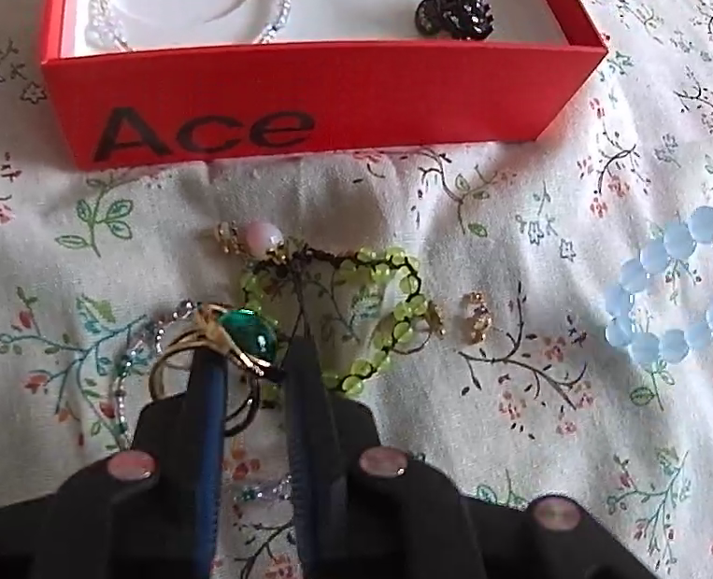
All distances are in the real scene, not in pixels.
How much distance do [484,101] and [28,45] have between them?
0.552 ft

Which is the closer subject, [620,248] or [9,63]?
[9,63]

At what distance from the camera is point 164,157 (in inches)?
6.94

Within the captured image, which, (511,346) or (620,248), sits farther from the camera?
(620,248)

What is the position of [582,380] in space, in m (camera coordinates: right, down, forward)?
(0.081, 0.034, 0.193)

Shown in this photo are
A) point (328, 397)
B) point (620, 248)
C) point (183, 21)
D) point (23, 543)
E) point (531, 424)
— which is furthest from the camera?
point (620, 248)

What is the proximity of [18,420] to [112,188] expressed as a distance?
79mm

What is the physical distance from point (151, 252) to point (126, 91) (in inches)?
2.12

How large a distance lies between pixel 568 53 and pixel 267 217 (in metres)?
0.114

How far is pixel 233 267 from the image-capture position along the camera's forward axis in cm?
17.9

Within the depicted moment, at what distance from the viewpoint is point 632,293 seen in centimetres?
21.5

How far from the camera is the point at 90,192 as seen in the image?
6.64 inches

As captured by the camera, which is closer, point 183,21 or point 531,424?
point 183,21

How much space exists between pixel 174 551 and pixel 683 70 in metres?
0.352

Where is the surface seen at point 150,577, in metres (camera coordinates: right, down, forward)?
(-0.025, 0.040, 0.067)

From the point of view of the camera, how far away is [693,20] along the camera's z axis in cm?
31.8

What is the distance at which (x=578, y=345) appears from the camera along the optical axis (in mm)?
198

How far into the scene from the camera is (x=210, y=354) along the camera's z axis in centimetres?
11.2

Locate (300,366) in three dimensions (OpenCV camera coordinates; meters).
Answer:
(-0.010, 0.014, 0.107)

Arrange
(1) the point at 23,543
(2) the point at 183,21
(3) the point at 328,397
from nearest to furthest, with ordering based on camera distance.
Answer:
1. (1) the point at 23,543
2. (3) the point at 328,397
3. (2) the point at 183,21

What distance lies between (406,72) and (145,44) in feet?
0.260

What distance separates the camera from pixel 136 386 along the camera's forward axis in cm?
15.7

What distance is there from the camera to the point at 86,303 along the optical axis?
15.6 centimetres
